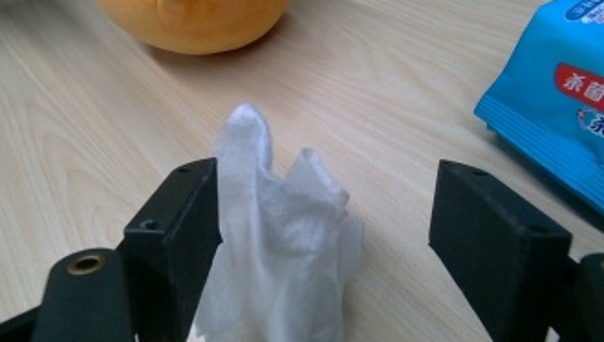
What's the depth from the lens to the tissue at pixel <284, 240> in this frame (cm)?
approx. 10.9 cm
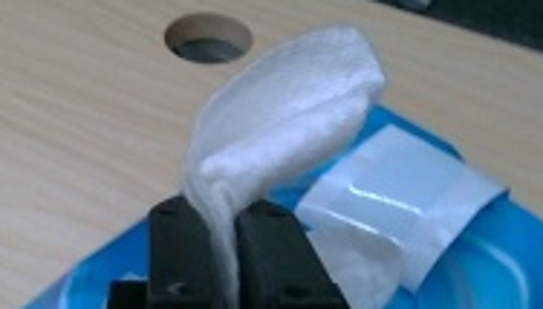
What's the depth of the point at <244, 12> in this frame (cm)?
approx. 38.1 cm
